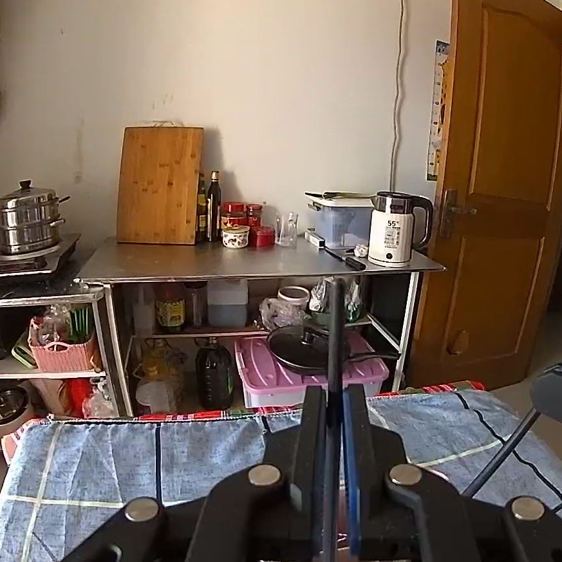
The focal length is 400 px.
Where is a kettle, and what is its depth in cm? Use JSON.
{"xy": [393, 221], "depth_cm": 126.6}
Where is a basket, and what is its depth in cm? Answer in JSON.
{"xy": [56, 355], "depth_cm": 98.7}
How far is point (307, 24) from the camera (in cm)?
133.3
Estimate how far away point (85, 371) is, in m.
1.048
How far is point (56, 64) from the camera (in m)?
1.045
